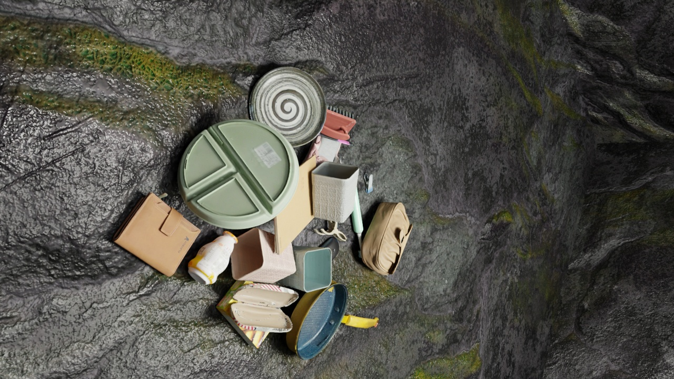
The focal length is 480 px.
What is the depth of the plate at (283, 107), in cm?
108.0
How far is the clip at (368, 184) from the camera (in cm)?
135.8
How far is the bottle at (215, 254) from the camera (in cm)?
95.1
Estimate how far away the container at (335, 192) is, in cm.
111.3
